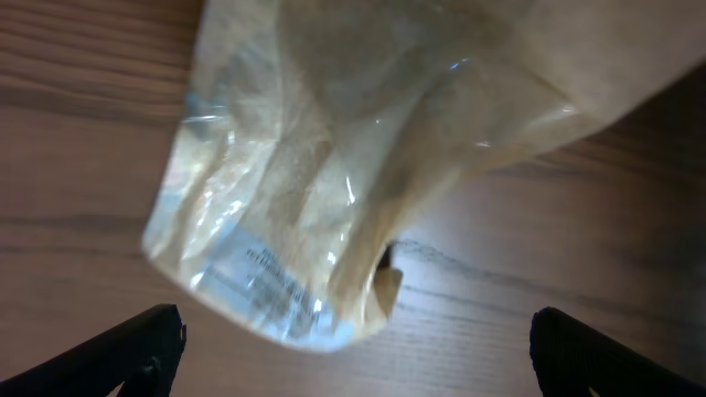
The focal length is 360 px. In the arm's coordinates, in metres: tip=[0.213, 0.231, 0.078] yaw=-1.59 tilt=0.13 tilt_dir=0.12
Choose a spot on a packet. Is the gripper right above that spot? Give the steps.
Packet: at (364, 99)
Where the gripper would land: (354, 260)
Gap right in the image ≈ 0.003 m
Gap up in the image ≈ 0.055 m
Image right, in the arm's axes = (cos(yaw), sin(yaw)) = (cos(-1.59), sin(-1.59)) = (-0.019, -1.000)
Image up, in the arm's axes = (-sin(yaw), cos(yaw)) = (1.000, -0.019)
Move = gap right · image right + gap up · image up = 0.003 · (-0.019, -1.000) + 0.055 · (1.000, -0.019) = (0.055, -0.004) m
Target = tip + move = (0.213, 0.231) + (0.055, -0.004) = (0.268, 0.227) m
Length of the move = √(0.055² + (-0.004)²) = 0.055 m
Lined up (within 0.02 m)? 0.055 ≥ 0.02, so no
